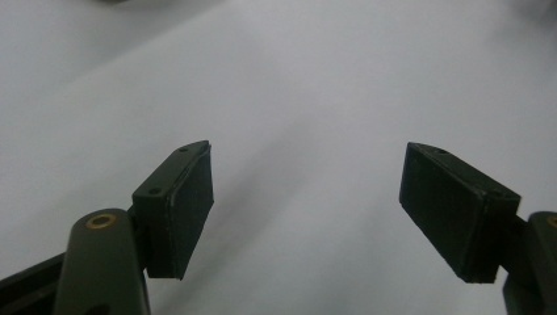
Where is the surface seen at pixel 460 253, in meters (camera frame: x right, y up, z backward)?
(0.047, -0.025, -0.073)

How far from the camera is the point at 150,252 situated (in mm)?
70

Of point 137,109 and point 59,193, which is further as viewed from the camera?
point 137,109

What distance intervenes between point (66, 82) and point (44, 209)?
65 millimetres

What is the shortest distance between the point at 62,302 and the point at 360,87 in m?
0.185

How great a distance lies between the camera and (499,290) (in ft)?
0.523

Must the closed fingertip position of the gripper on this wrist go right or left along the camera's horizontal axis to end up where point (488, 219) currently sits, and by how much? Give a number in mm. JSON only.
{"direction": "right", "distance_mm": 40}

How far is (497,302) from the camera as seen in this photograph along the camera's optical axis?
6.15 inches

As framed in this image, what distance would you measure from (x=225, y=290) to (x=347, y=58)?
0.535 feet

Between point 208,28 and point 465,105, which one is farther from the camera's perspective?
point 465,105

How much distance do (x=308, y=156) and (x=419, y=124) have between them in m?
0.087

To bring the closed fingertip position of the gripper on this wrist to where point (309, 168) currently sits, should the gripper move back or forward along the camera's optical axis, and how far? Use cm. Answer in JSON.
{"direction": "forward", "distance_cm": 4.8}

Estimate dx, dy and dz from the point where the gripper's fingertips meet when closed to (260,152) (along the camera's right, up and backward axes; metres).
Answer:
(-0.020, 0.005, -0.044)

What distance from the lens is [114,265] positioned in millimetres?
53

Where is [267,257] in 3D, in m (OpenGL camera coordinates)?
(-0.005, -0.048, -0.136)

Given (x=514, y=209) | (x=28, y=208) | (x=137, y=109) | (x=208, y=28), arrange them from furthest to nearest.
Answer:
(x=208, y=28), (x=137, y=109), (x=28, y=208), (x=514, y=209)

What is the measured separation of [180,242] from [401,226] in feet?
0.423

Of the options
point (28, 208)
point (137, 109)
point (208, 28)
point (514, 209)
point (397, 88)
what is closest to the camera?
point (514, 209)

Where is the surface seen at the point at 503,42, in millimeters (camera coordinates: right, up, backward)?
(200, 102, -251)

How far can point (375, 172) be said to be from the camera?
16.9cm

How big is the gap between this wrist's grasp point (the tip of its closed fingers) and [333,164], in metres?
0.056

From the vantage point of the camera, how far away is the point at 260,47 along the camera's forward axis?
18.3 centimetres

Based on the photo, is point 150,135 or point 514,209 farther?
point 150,135

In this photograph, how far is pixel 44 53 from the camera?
0.147 metres

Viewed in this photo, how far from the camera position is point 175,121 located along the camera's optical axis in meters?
0.150

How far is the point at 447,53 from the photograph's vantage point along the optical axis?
22.7 centimetres
